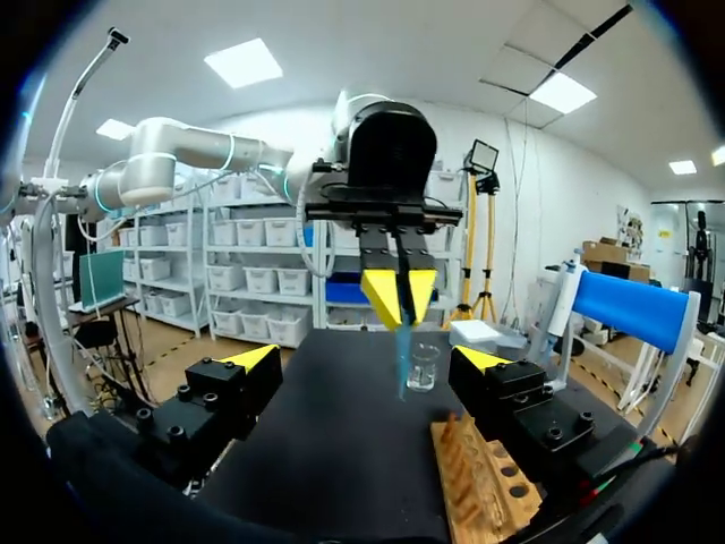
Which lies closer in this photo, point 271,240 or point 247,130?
point 271,240

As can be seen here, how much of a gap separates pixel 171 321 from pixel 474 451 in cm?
308.4

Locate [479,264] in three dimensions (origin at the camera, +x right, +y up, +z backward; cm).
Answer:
(118.3, 0.7, -232.3)

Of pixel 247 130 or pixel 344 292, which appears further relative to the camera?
pixel 247 130

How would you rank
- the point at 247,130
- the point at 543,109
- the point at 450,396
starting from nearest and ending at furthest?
1. the point at 450,396
2. the point at 543,109
3. the point at 247,130

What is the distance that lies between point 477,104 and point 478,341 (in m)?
2.679

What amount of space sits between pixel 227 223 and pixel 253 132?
4.149 ft

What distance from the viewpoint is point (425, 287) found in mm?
149

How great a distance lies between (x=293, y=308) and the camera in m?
2.208

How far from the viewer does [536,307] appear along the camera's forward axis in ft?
7.682

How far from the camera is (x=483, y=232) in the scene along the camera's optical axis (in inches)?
90.15

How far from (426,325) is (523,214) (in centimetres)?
169.5

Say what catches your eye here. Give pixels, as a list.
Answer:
- test tube (401, 363)

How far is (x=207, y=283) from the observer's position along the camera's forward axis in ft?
6.449

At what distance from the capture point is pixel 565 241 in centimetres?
226.3

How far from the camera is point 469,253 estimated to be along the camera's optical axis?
1735 mm

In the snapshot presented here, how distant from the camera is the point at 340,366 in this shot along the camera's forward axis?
529 mm

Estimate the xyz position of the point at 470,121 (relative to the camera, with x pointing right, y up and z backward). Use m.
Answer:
(1.180, 1.637, -2.187)
